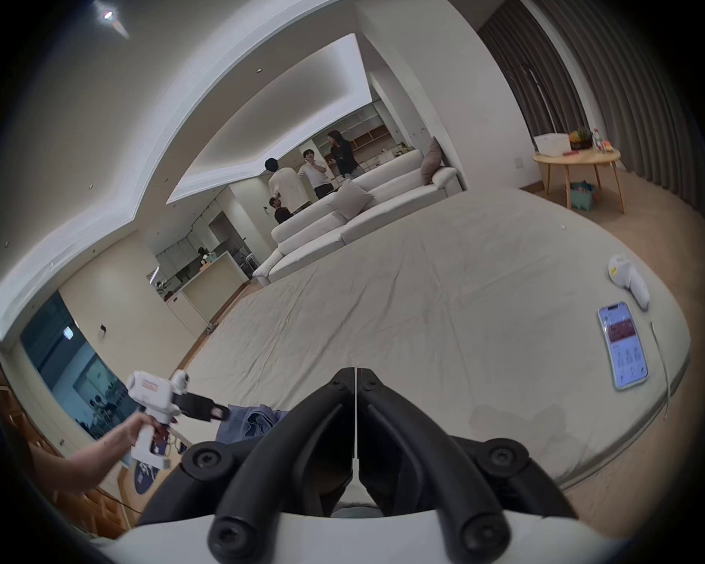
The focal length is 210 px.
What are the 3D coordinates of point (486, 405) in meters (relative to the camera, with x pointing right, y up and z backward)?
(0.195, -0.179, -0.234)

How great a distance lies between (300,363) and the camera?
21.26 inches

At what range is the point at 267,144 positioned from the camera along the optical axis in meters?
4.298

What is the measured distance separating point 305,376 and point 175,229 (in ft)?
20.092

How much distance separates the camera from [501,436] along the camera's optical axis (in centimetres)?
18.6

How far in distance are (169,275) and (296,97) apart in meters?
5.808

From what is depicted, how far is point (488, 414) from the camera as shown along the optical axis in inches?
8.76

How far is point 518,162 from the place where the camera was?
4.319 ft

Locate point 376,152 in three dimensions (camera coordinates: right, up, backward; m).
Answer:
(0.659, 3.525, -5.073)

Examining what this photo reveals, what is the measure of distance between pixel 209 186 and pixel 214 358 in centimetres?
444.6

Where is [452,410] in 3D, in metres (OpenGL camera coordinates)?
(0.151, -0.194, -0.260)

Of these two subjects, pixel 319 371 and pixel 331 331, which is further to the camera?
pixel 331 331

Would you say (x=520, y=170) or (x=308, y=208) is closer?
(x=520, y=170)

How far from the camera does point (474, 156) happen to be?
4.588ft

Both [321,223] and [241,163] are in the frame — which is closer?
[321,223]

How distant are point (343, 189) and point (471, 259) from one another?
224.4 cm

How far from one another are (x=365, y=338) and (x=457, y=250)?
36.8cm

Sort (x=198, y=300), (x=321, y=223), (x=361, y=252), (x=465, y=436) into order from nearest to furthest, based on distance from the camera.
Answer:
(x=465, y=436) → (x=361, y=252) → (x=321, y=223) → (x=198, y=300)

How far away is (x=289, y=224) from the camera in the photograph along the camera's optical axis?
285.8 cm

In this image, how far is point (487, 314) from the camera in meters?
0.355

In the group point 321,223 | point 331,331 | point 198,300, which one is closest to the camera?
point 331,331

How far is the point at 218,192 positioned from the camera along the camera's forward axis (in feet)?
14.661

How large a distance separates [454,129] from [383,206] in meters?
1.060
